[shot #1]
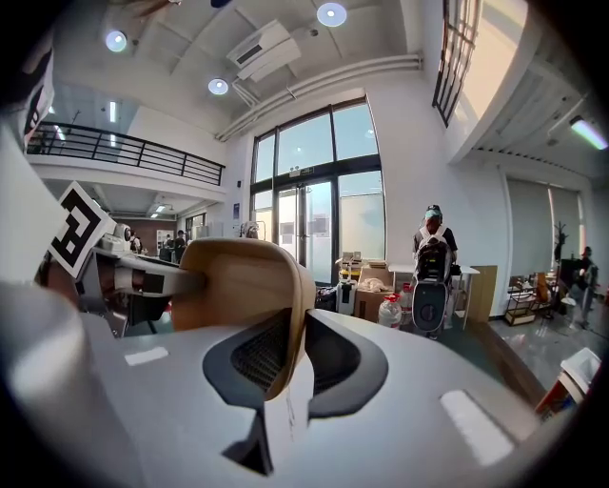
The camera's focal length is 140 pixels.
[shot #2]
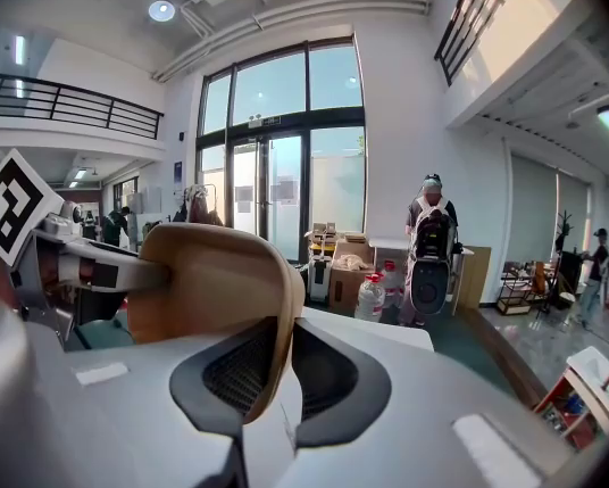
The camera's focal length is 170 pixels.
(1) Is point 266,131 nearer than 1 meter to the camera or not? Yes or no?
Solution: No.
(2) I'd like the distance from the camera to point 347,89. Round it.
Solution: Approximately 2.1 meters.
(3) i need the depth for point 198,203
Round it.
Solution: Estimated at 2.7 meters.
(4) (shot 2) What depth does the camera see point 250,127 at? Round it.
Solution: Roughly 2.6 meters from the viewpoint.
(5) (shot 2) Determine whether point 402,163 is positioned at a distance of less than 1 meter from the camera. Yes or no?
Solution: No.
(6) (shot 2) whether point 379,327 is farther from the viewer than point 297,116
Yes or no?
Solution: No.
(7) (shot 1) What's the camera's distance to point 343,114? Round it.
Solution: Point 343,114 sits about 2.6 meters away.
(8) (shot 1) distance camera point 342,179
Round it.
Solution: Looks like 2.7 meters.
